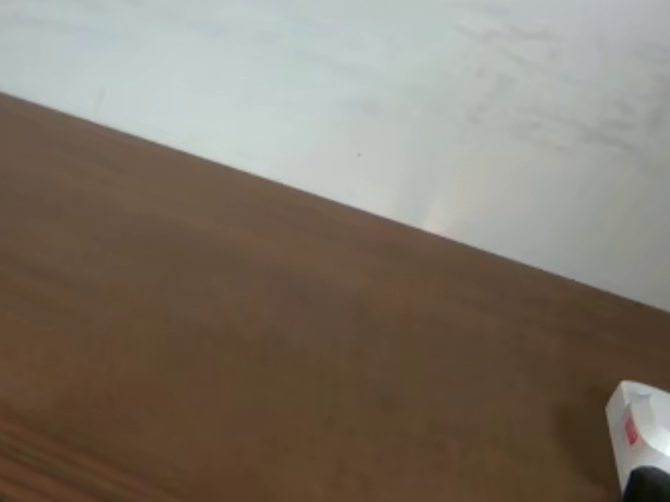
(1) Which one is closer up, the spot at pixel (75, 498) or the spot at pixel (262, 148)?
Solution: the spot at pixel (75, 498)
(2) What's nearer the camera in this picture, the spot at pixel (383, 197) or the spot at pixel (668, 456)?
Solution: the spot at pixel (668, 456)
(3) Which one's nearer, the spot at pixel (363, 341) or the spot at pixel (606, 90)?
Solution: the spot at pixel (363, 341)
(4) If I'm looking through this camera, how far away is the spot at pixel (448, 486)? Round it. Say it as you would aloud.
Solution: thirty-five centimetres
(5) Between the spot at pixel (262, 148) and the spot at pixel (363, 341), how far is it? Round it. Say it as you would aloud.
Solution: twenty-six centimetres
